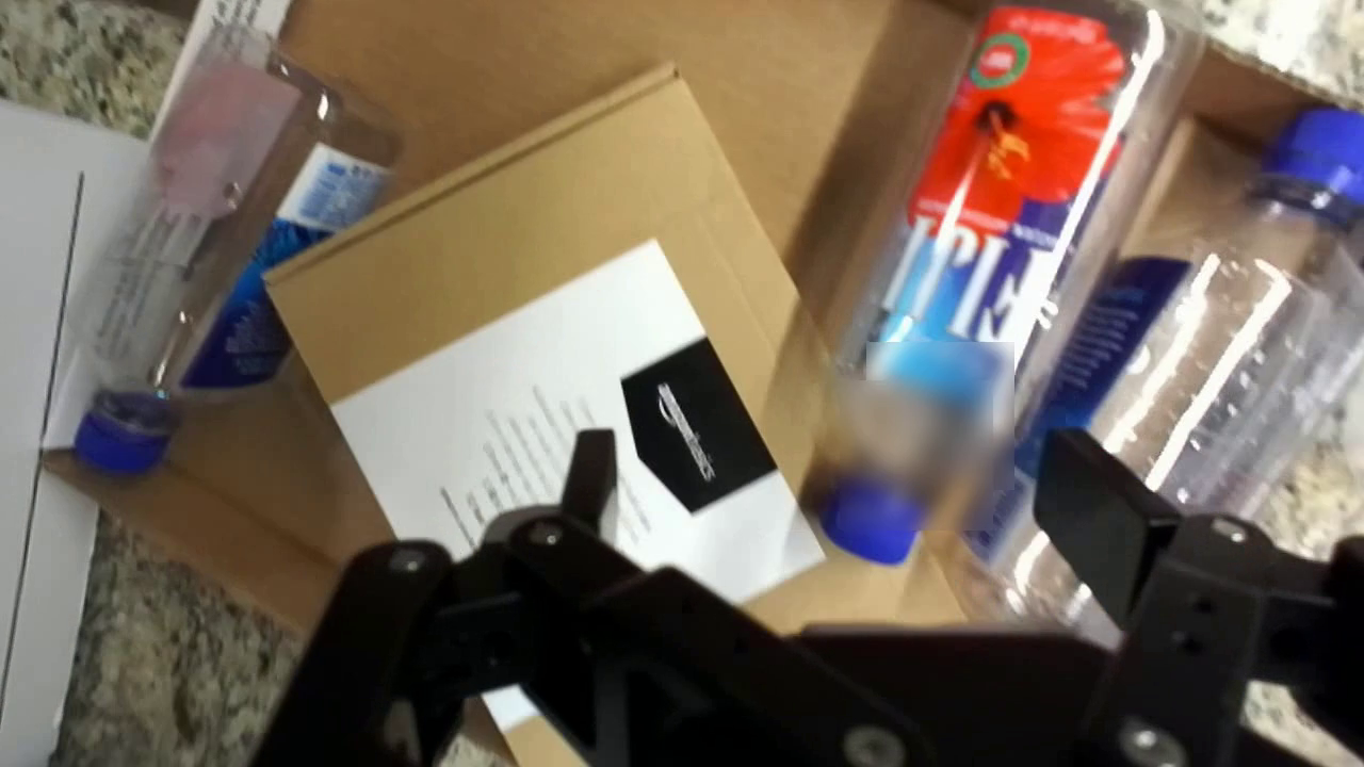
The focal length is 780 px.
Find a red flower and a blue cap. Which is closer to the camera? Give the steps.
Red flower: pixel (1016, 147), depth ~ 22.5 cm
Blue cap: pixel (874, 518), depth ~ 26.1 cm
Compare the depths: 22.5 < 26.1
Answer: red flower
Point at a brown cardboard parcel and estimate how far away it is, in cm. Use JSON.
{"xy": [816, 76], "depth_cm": 28.7}
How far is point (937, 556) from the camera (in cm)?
30.0
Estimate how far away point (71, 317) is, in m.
0.33
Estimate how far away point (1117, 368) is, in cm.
23.6
